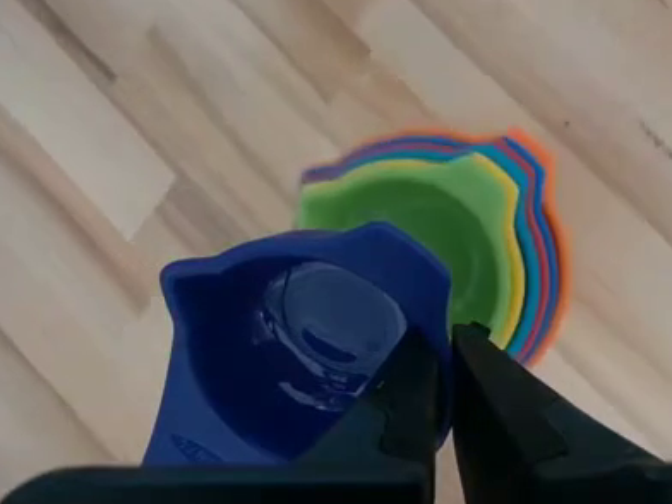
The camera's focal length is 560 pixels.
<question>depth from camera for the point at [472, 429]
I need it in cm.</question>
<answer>8.1</answer>
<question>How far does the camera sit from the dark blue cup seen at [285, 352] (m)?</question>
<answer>0.125</answer>
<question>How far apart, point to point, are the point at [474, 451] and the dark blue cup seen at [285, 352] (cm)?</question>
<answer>5.4</answer>
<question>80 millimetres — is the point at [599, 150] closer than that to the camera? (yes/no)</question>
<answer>no</answer>
